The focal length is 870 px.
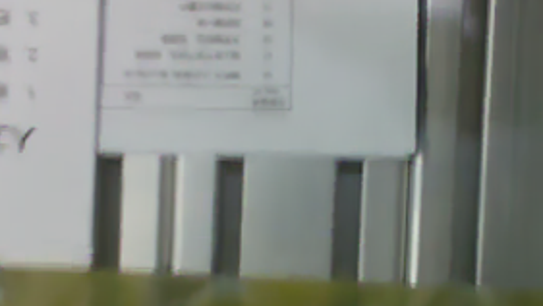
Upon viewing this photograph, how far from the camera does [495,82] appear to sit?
28.7 centimetres

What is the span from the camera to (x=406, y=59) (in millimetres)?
288

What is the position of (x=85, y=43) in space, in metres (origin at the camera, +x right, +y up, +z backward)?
(-0.060, 0.035, -0.295)

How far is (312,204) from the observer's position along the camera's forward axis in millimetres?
290

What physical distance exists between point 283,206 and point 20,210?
0.281 feet

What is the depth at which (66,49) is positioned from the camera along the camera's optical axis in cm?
29.6

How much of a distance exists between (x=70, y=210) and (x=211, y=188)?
0.046 m

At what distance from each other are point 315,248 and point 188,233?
43mm

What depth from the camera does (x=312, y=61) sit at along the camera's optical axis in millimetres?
290

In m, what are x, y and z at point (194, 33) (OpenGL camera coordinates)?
(-0.025, 0.039, -0.294)

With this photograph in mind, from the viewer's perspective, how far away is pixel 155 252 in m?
0.293

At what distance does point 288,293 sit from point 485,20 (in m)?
0.112

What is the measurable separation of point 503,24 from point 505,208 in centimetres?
6.1

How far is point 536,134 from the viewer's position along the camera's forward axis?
0.939 ft

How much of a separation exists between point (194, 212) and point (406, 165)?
72mm

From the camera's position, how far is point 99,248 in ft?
0.965

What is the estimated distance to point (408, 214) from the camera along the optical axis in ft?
0.946

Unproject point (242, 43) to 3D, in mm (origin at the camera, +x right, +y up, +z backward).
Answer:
(-9, 36, -292)
